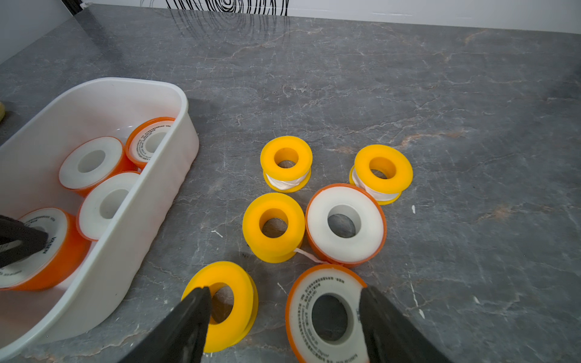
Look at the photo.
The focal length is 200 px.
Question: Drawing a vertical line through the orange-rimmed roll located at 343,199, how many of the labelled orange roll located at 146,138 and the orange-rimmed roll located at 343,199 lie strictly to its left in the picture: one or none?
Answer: one

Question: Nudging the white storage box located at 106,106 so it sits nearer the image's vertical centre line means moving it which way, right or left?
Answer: right

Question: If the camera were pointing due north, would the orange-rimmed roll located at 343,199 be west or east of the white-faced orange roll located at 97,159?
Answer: east

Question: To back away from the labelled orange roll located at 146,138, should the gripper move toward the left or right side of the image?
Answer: right

